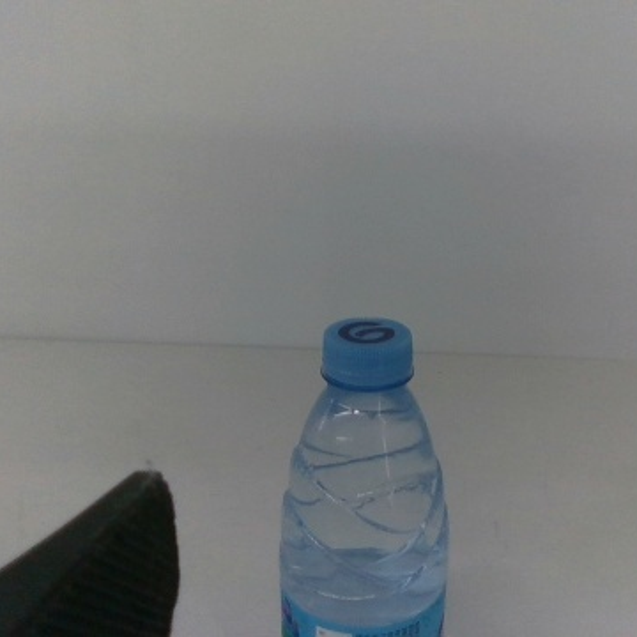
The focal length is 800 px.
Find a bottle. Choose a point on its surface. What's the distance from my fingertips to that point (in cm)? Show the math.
Where the fingertips would meet: pixel (423, 530), depth ≈ 11.9 cm
Bottle: pixel (365, 522), depth ≈ 26.9 cm
Ahead = object depth - fingertip depth = 26.9 - 11.9 = 15.0 cm
Right of the fingertips ≈ -1.1 cm
Down from the fingertips ≈ 3.7 cm
Distance = √(ahead² + right² + down²) = √(15.0² + (-1.1)² + 3.7²) = 15.5 cm
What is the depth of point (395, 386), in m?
0.259
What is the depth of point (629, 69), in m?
0.572
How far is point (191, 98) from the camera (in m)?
0.593
